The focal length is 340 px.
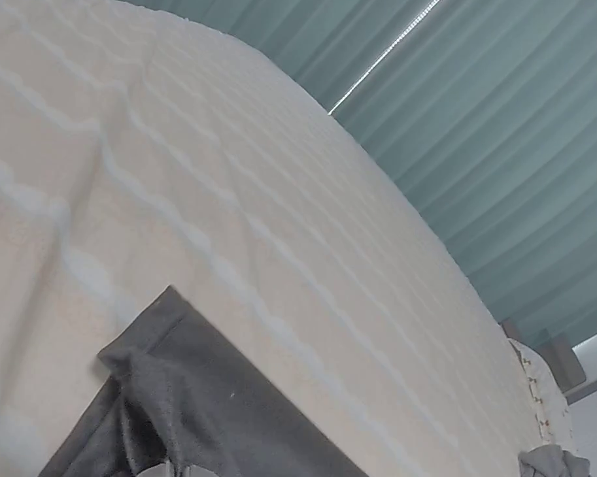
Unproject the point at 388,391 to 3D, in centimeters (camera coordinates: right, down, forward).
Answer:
(8.5, 12.8, 28.7)

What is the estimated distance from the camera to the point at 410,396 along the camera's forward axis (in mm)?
317

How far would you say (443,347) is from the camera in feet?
1.63

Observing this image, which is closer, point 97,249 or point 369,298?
point 97,249

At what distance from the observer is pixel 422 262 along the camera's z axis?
2.404 ft

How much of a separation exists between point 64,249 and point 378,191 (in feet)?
2.60

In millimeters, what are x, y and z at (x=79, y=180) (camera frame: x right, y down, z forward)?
(-119, -37, 164)

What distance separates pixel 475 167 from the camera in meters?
1.52

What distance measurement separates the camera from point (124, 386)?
110 millimetres

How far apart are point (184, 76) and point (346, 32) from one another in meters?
1.27

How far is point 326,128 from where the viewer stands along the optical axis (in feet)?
3.04

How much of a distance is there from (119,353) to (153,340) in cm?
1.9

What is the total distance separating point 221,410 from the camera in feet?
0.45

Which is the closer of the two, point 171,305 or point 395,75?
point 171,305

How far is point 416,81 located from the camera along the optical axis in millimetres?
1447

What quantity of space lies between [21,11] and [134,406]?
0.40 m

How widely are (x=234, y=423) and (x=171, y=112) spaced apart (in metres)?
0.29

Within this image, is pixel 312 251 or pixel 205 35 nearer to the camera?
pixel 312 251

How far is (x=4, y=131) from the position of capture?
148 millimetres

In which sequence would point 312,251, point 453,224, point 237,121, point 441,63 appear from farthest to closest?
1. point 453,224
2. point 441,63
3. point 237,121
4. point 312,251

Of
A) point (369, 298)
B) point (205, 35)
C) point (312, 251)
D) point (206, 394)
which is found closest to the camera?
point (206, 394)

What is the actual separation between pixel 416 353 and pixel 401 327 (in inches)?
1.40

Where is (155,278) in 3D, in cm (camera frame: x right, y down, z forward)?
(-7.3, 2.0, 16.5)
